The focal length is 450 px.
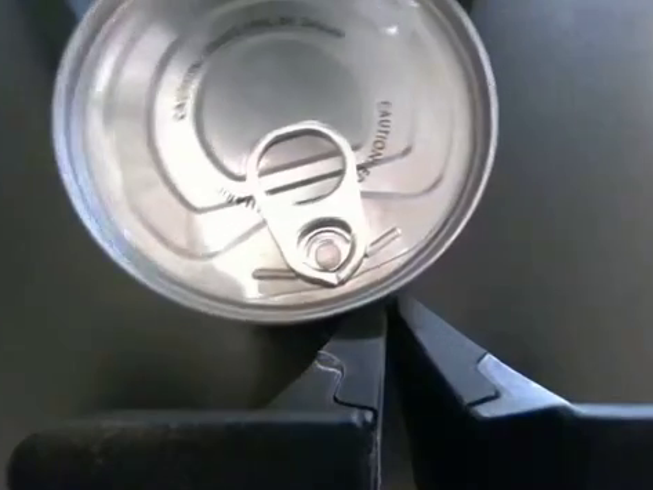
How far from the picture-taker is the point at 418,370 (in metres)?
0.080

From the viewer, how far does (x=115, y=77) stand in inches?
3.81

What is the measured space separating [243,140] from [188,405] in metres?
0.066

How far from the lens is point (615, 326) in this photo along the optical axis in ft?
0.387

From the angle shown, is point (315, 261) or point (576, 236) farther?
point (576, 236)

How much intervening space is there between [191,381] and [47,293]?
1.73 inches

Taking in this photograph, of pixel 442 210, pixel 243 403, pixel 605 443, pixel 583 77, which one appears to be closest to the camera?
pixel 605 443

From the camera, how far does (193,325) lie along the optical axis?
117 mm

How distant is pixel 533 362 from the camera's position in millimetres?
116

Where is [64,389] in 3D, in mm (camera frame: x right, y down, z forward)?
(-65, 36, 114)

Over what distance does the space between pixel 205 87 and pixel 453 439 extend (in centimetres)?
8.5

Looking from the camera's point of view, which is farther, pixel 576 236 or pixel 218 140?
pixel 576 236

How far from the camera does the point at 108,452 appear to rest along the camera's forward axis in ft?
0.113

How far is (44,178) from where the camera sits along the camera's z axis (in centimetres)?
12.6

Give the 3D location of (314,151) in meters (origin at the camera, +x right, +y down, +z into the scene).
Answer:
(-0.003, -0.020, 0.097)

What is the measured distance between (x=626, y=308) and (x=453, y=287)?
0.162ft

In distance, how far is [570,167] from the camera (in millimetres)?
128

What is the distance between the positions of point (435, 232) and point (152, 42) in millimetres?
72

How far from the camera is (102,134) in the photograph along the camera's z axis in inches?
3.74

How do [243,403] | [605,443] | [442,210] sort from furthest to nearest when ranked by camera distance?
[243,403] > [442,210] > [605,443]

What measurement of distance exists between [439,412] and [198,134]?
73 mm

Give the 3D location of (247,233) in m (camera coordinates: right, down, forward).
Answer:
(-0.016, -0.002, 0.093)
